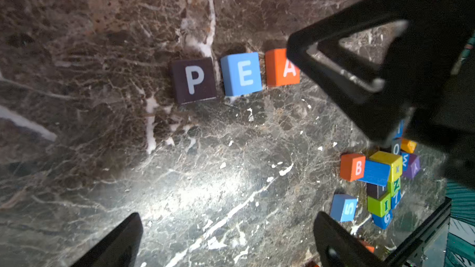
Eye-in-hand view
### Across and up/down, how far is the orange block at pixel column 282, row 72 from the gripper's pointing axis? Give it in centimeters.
right: 5.0 cm, up: 5.4 cm

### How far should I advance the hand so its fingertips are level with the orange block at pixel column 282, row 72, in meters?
approx. 0.101 m

